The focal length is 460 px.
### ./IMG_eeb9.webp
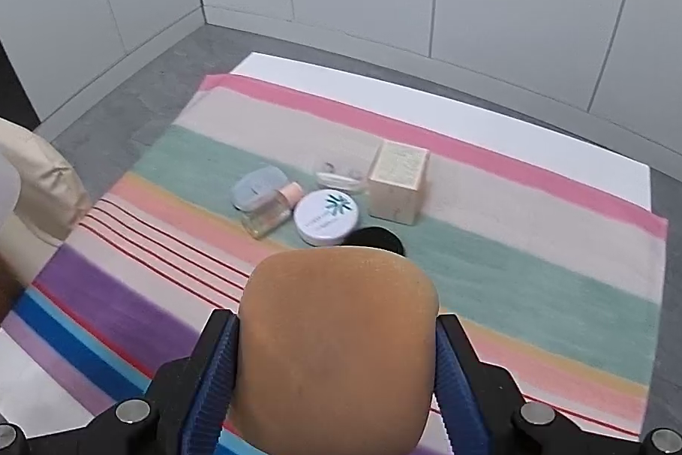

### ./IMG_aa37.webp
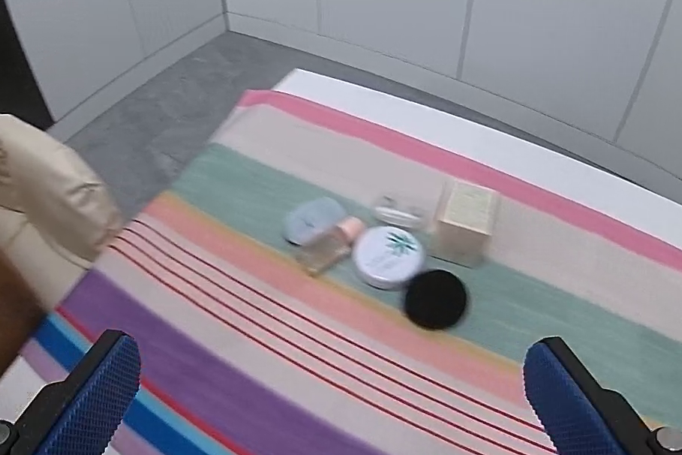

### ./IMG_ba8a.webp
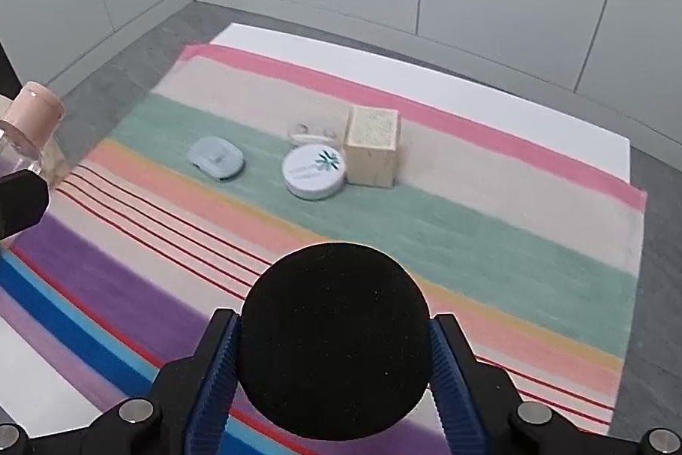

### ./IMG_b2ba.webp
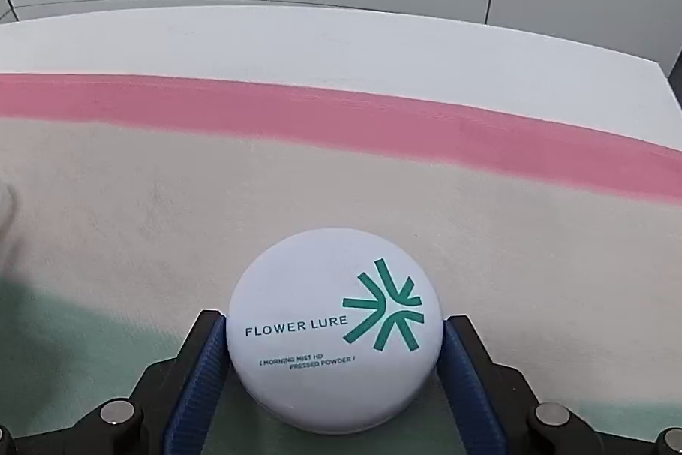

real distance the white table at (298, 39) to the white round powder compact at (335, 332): 0.13 m
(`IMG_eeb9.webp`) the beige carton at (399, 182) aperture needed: 0.05 m
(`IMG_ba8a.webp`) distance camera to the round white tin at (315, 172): 0.41 m
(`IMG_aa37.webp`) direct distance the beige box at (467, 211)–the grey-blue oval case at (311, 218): 0.14 m
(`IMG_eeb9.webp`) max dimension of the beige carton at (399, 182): 0.07 m
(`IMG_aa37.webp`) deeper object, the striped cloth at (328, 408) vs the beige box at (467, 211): The beige box
